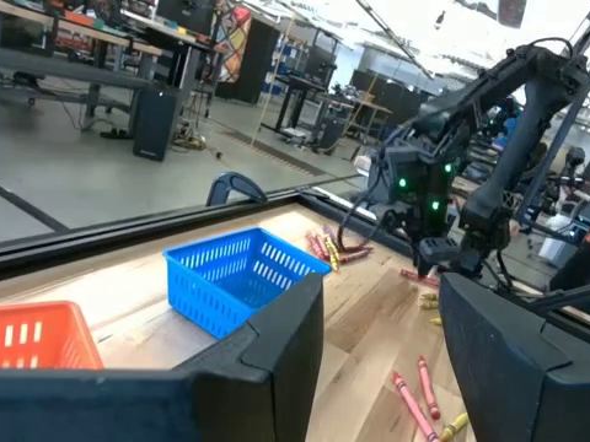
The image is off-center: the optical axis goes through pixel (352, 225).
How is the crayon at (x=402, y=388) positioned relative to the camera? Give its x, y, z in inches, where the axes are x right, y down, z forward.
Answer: (2.0, 6.4, 15.4)
